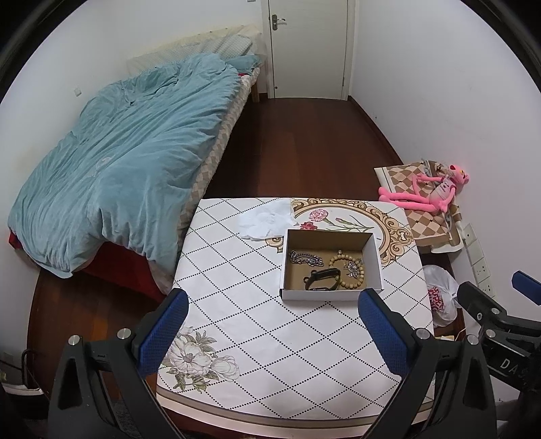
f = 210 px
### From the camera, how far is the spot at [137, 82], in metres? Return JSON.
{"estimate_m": 1.190}

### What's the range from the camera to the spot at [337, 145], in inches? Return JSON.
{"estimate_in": 56.1}

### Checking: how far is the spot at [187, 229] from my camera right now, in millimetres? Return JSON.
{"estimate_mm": 532}

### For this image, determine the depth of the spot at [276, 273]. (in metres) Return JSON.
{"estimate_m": 0.415}

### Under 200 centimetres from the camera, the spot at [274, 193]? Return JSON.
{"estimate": true}

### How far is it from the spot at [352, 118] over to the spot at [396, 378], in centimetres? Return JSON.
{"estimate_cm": 208.3}

